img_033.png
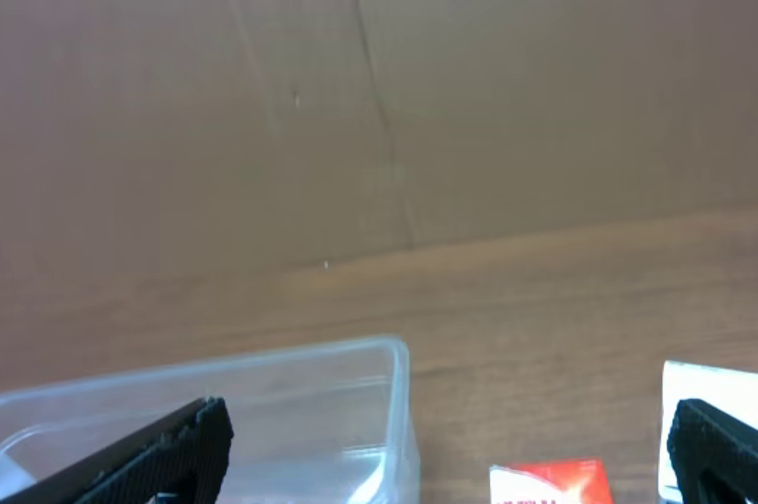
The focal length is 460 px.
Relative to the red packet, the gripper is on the left.
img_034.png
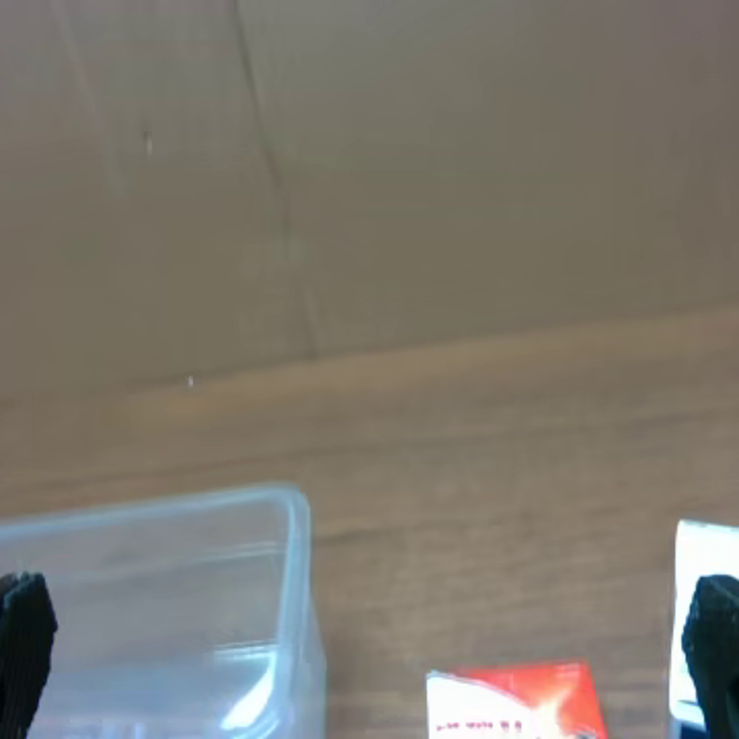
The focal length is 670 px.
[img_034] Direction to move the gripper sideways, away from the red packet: left.
